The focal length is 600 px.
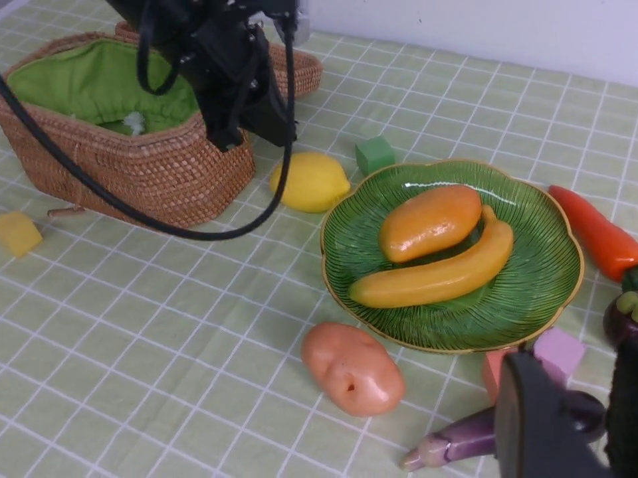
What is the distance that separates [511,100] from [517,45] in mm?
82

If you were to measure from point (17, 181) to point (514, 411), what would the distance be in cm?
79.2

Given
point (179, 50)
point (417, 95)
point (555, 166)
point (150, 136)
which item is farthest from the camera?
point (417, 95)

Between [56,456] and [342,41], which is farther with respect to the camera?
[342,41]

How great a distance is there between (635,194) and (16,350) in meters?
0.666

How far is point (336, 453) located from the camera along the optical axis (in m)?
0.495

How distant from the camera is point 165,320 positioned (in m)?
0.600

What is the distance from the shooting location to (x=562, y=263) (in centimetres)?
57.6

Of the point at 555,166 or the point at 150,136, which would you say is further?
the point at 555,166

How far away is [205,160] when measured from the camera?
625mm

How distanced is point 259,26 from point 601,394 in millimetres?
419

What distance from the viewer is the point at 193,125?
0.597 meters

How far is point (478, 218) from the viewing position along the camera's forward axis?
1.958 feet

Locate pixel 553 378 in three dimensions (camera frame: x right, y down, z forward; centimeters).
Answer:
(19.8, 11.7, 50.0)

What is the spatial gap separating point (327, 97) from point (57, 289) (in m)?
0.426

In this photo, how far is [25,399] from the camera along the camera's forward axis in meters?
0.556

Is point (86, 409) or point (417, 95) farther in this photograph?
point (417, 95)

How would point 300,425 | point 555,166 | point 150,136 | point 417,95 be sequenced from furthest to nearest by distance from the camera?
point 417,95 → point 555,166 → point 150,136 → point 300,425

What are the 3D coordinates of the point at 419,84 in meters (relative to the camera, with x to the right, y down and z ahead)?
(0.140, -0.214, 0.837)

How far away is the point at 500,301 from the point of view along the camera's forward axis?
0.583 metres

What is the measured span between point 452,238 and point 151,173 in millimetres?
304

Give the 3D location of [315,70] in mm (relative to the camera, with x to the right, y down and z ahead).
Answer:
(-4, -217, 779)

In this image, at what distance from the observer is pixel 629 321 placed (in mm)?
503
